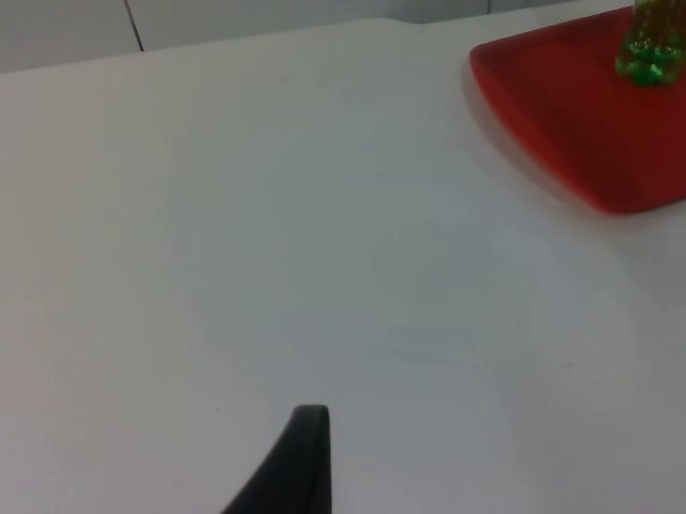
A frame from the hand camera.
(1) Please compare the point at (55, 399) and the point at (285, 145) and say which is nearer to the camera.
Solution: point at (55, 399)
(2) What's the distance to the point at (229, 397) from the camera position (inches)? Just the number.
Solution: 17.2
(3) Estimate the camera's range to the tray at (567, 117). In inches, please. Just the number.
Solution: 24.0
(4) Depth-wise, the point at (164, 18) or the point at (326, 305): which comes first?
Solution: point at (326, 305)
